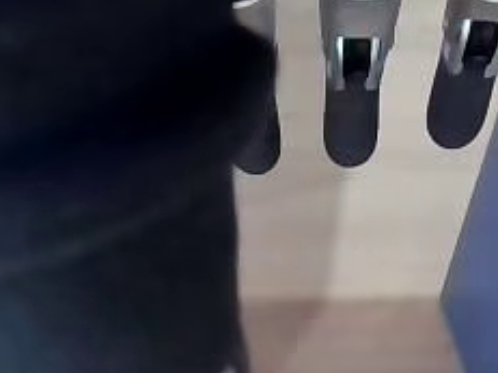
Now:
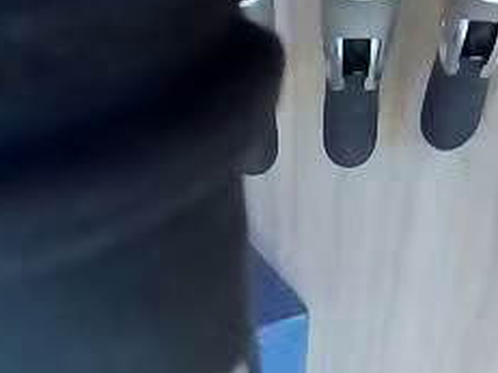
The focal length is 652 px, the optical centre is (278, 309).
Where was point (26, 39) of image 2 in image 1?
on the gripper
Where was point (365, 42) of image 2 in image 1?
on the gripper
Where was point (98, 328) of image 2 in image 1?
on the gripper
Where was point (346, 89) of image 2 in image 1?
on the gripper
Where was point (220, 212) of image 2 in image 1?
on the gripper
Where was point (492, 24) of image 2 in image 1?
on the gripper
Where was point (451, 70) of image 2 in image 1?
on the gripper
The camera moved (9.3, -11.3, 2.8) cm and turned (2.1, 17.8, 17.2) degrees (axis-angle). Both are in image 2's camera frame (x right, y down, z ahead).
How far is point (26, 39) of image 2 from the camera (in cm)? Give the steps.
Same point in image 1: it moves with the camera, so can't triangulate
Estimated depth: about 4.2 cm
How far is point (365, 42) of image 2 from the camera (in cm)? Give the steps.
Same point in image 1: it moves with the camera, so can't triangulate
Estimated depth: about 13.7 cm
